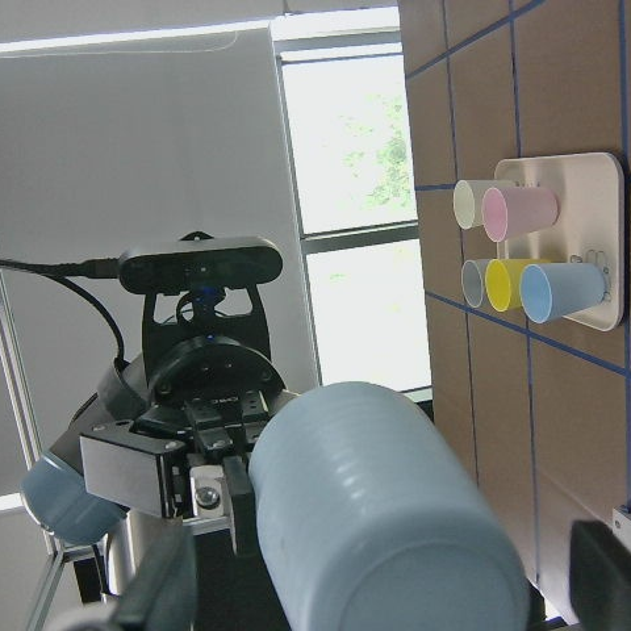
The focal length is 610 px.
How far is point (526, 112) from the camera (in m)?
0.887
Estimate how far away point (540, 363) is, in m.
0.962
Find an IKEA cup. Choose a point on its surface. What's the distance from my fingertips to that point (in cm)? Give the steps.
Where the fingertips would meet: at (378, 540), depth ≈ 16.0 cm
IKEA cup: at (504, 272), depth ≈ 85.5 cm
Forward = object depth - fingertip depth = 85.5 - 16.0 = 69.5 cm
Right of the fingertips ≈ 22.3 cm
Down from the fingertips ≈ -11.5 cm
Straight-line distance = √(forward² + right² + down²) = √(69.5² + 22.3² + (-11.5)²) = 73.9 cm
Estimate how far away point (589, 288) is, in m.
0.760
